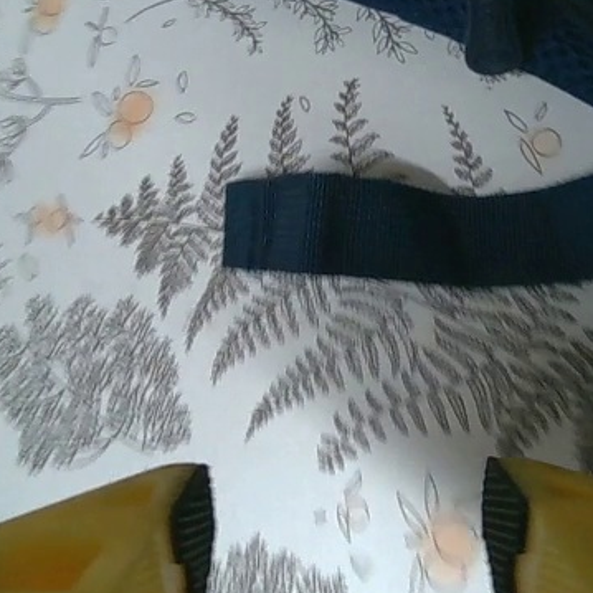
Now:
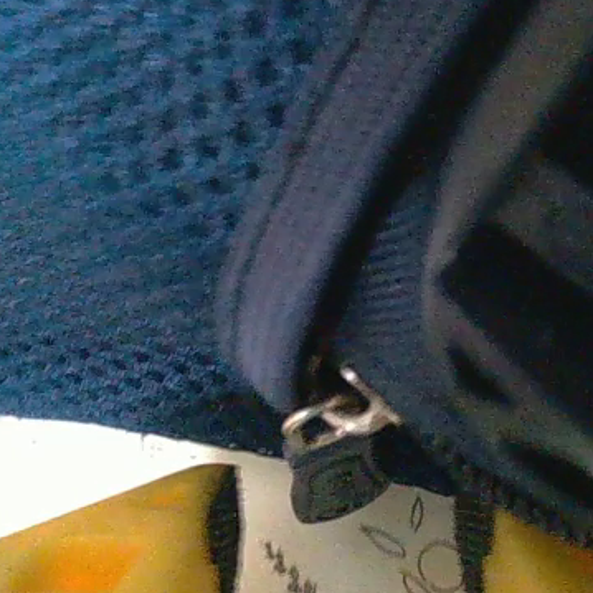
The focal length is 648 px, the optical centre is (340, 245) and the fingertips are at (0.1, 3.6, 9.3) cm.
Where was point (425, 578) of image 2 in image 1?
[533, 146]
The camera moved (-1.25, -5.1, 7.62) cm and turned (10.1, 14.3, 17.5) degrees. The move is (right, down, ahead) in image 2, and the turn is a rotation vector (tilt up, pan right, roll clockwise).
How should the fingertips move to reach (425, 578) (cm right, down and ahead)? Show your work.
Match in image 1: (533, 146)
Lens distortion: small
Corrected for the turn = (533, 146) rotated by (-10.1, -14.3, -17.5) degrees = (347, 235)
Shift in y = 235 - 578 = -343 px
Pixels from centre = 235 - 245 = -10 px
Depth = (focal length * move down - pixels from centre * move ahead) / shift = (648 * (-5.1) - (-10) * 7.62) / (-343) = (-3304.8 - (-76.2)) / (-343) = -3228.6 / (-343) = 9.4 cm
Right of the camera = (x - centre x) * depth / focal length = (425 - 340) * 9.4 / 648 = 1.2 cm
Down from the camera = (y - centre y) * depth / focal length = (578 - 245) * 9.4 / 648 = 4.8 cm
From the fingertips = (right, down, depth) - fingertips = (1.2, 4.8, 9.4) - (0.1, 3.6, 9.3) = (1.1, 1.2, 0.1) cm
Between the fingers? maybe
